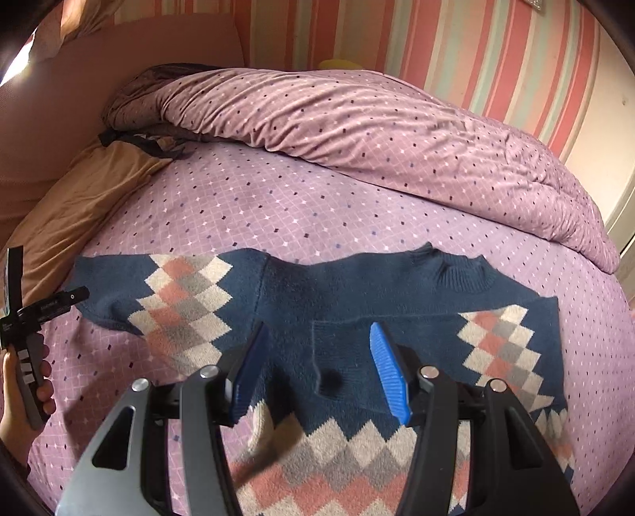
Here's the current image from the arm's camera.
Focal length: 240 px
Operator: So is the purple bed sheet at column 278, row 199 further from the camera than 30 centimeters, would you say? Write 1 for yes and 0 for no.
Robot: 1
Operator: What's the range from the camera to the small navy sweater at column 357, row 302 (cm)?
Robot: Roughly 32.4 centimeters.
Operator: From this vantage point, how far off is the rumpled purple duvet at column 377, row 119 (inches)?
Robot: 18.2 inches or so.
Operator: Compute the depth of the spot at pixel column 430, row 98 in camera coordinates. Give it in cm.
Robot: Depth: 67.4 centimeters.
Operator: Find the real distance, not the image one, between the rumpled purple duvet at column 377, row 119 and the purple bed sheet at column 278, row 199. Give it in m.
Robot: Roughly 0.283 meters in a straight line.
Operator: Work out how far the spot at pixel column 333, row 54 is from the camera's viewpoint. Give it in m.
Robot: Looks like 1.009 meters.
